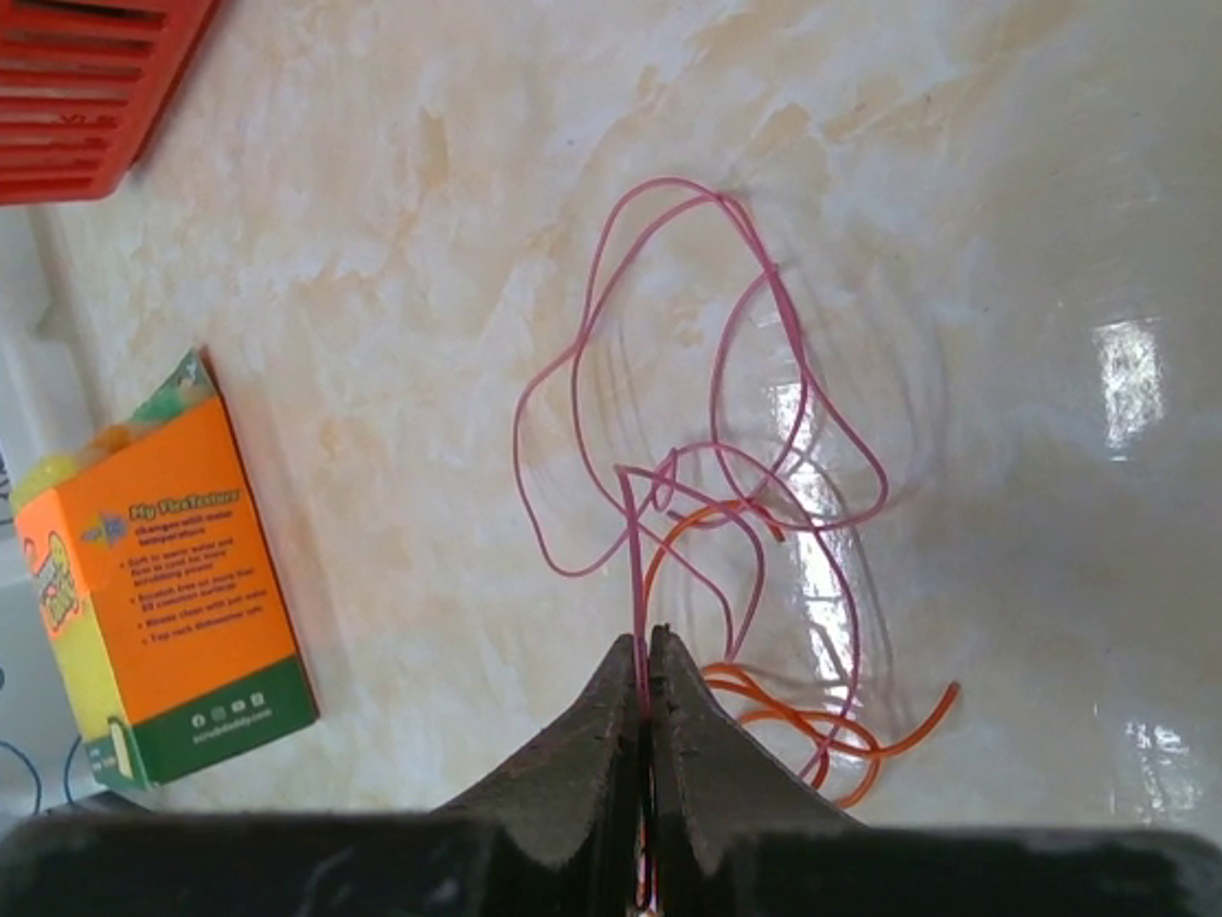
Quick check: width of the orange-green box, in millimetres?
about 90 mm
